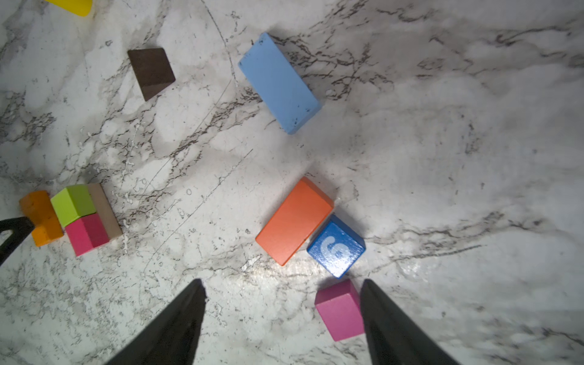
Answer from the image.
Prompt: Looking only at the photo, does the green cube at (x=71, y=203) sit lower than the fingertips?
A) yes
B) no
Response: B)

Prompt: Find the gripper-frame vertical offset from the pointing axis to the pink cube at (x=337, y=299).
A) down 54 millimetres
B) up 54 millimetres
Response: A)

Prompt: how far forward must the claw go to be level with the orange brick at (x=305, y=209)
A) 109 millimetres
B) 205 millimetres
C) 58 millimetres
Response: C)

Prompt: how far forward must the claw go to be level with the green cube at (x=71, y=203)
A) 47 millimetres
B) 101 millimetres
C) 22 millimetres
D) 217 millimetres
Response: B)

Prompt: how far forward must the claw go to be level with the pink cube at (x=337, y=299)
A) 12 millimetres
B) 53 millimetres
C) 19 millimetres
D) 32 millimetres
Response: D)

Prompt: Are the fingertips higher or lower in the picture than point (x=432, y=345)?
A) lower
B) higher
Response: B)

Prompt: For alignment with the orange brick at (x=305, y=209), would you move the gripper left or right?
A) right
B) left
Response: A)

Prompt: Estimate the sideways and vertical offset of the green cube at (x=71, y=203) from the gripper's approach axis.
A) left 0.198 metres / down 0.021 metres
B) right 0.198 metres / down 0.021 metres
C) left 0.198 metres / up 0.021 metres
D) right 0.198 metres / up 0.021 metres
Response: A)

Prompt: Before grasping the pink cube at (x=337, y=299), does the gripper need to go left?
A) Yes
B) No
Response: B)

